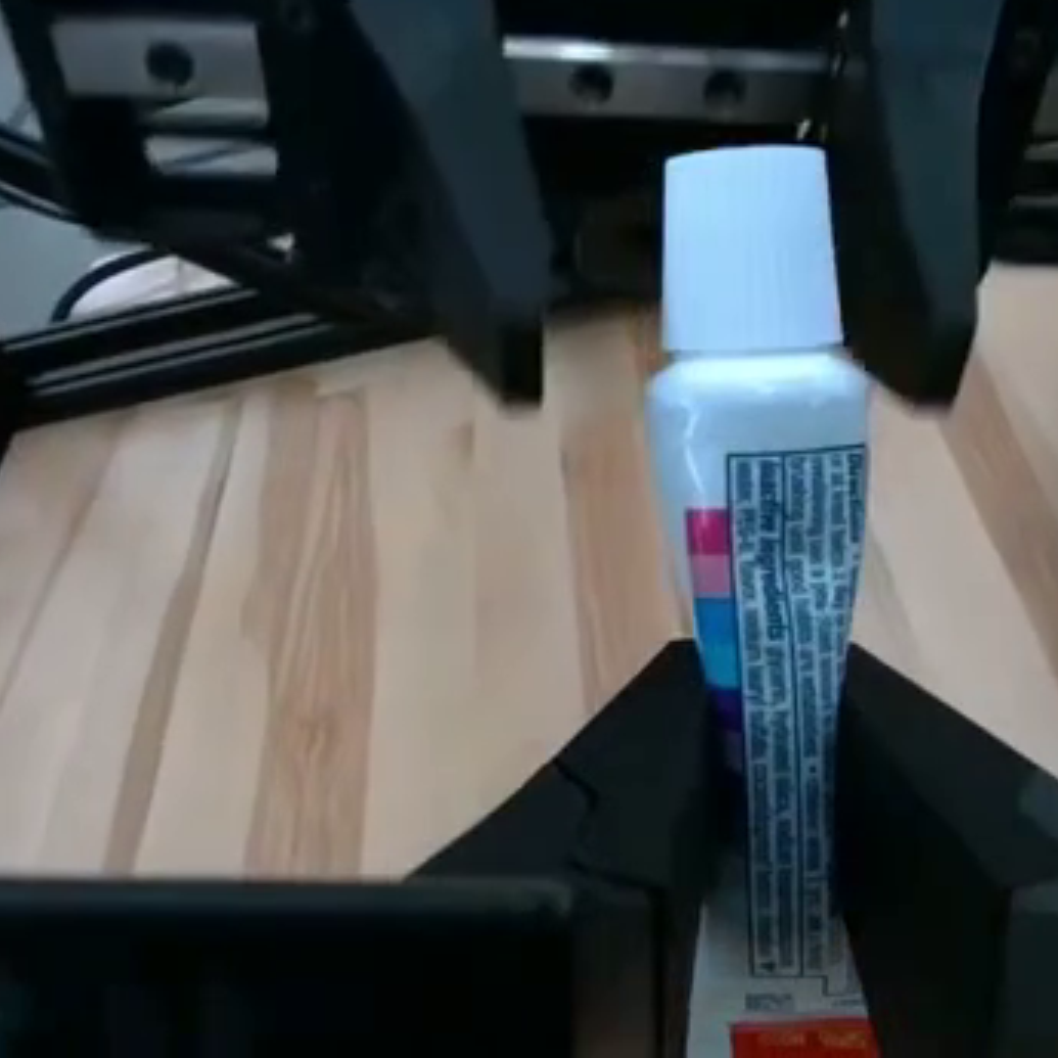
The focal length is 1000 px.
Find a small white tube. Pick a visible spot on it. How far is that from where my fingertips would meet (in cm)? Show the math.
Where the fingertips would meet: pixel (766, 682), depth: about 10.9 cm
Small white tube: pixel (762, 394), depth: about 8.6 cm
Forward = object depth - fingertip depth = 8.6 - 10.9 = -2.3 cm
Right of the fingertips: about -0.3 cm
Down from the fingertips: about -2.9 cm
Total distance = sqrt(forward^2 + right^2 + down^2) = sqrt((-2.3)^2 + (-0.3)^2 + (-2.9)^2) = 3.7 cm
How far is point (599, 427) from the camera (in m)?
0.504
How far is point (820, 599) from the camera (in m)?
0.090
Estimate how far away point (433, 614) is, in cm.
43.9
